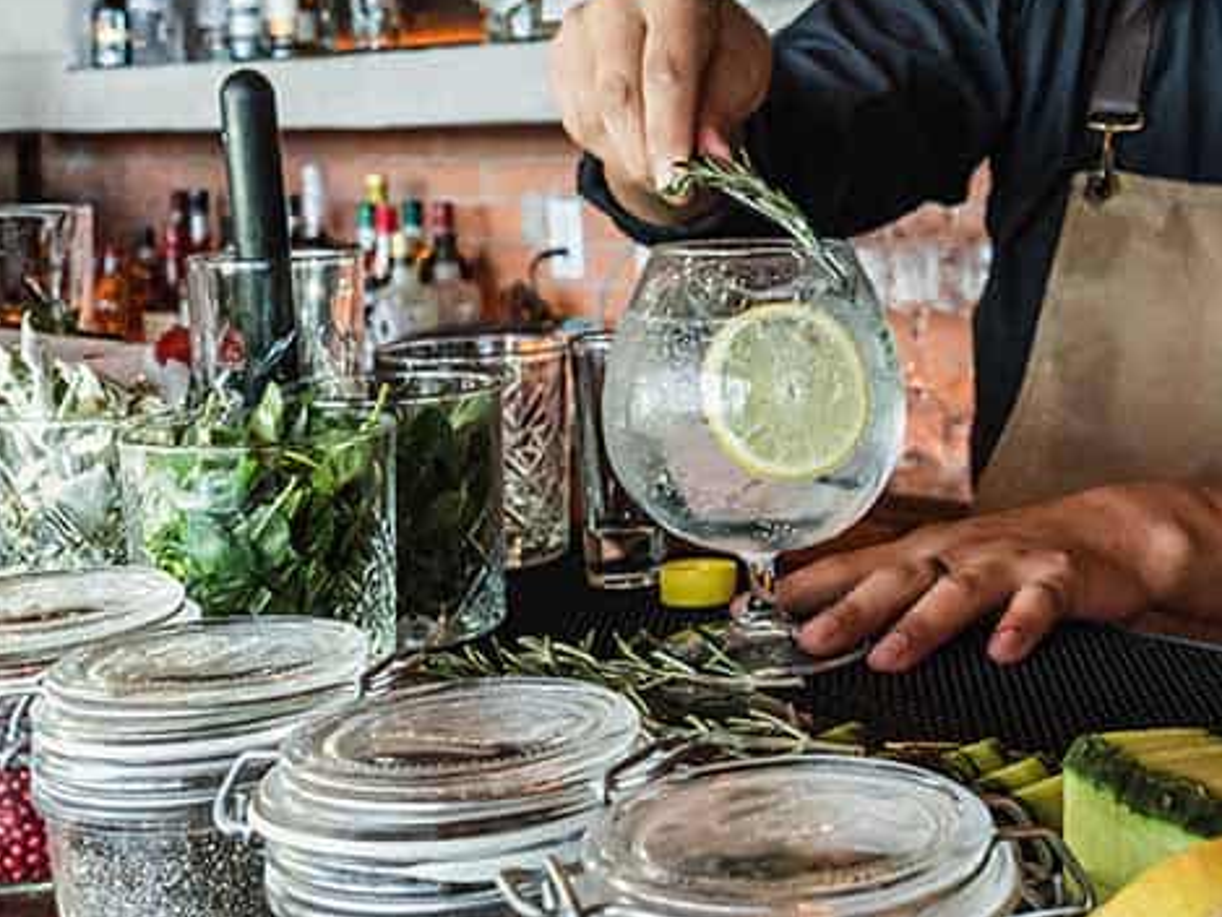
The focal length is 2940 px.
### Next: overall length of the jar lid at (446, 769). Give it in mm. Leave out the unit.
103

